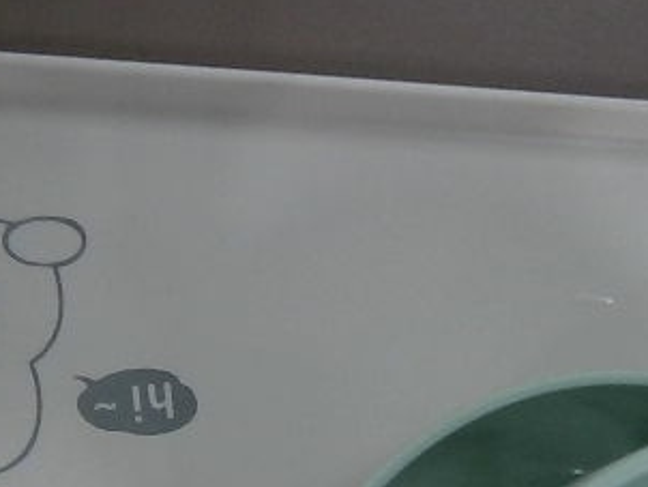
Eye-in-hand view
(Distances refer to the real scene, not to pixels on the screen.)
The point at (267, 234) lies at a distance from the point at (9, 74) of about 72 mm.
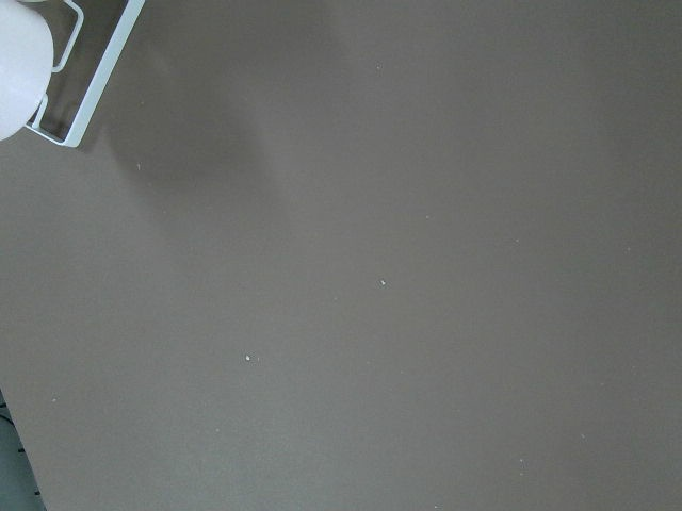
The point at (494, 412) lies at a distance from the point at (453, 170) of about 166 mm.
